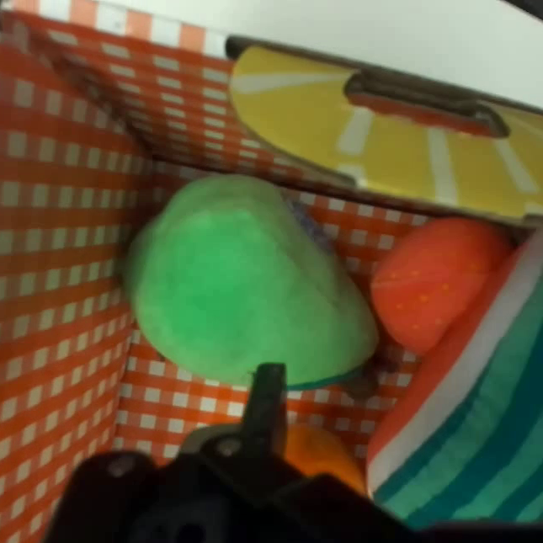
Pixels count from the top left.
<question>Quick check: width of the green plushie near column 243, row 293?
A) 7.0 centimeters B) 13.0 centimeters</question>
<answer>A</answer>
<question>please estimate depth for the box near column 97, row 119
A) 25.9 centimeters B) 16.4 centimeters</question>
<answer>B</answer>
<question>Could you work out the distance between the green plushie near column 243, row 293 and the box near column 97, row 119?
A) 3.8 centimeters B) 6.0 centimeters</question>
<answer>B</answer>
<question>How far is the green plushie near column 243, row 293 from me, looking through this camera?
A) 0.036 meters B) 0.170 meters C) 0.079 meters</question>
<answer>B</answer>
